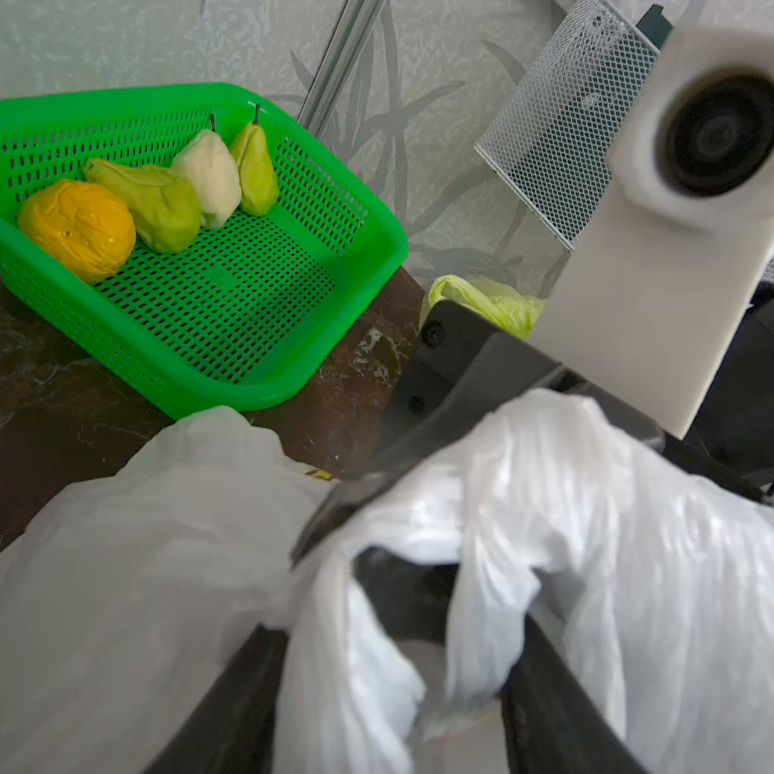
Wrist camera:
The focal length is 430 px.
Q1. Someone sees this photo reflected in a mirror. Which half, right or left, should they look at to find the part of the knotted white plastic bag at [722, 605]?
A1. Left.

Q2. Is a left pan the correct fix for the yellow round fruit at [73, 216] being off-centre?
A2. Yes.

